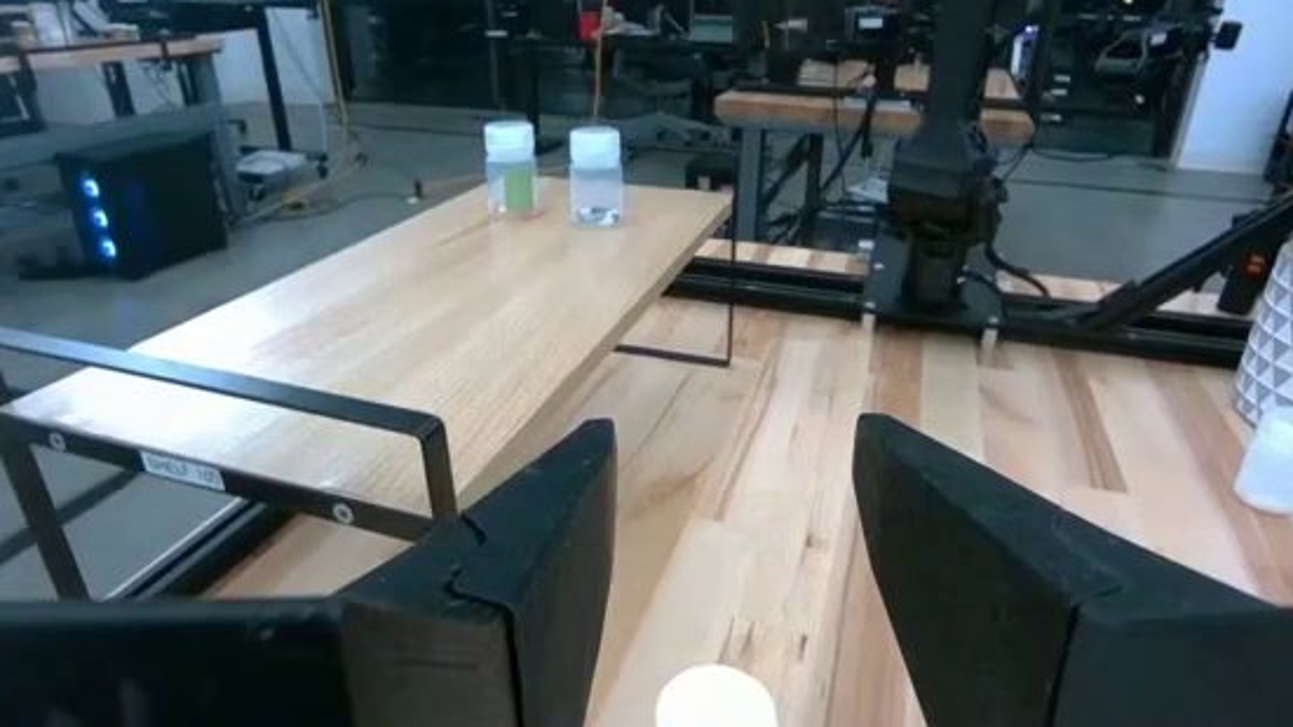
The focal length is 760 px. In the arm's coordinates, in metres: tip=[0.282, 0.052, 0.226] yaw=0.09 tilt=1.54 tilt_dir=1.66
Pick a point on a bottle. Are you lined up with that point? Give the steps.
Bottle: pixel (597, 198)
Where the gripper would land if it went straight down: below the image
Offset right in the image ≈ -0.055 m
Offset up in the image ≈ 0.400 m
Image right, in the arm's axes = (cos(yaw), sin(yaw)) = (cos(0.09), sin(0.09)) = (0.996, 0.090)
Image up, in the arm's axes = (-sin(yaw), cos(yaw)) = (-0.090, 0.996)
Move = offset right · image right + offset up · image up = -0.055 · (0.996, 0.090) + 0.400 · (-0.090, 0.996) = (-0.091, 0.393) m
New position = tip + move = (0.282, 0.052) + (-0.091, 0.393) = (0.191, 0.445) m
Length of the move = √((-0.091)² + 0.393²) = 0.403 m
Lined up (within 0.02 m)? 0.403 ≥ 0.02, so no
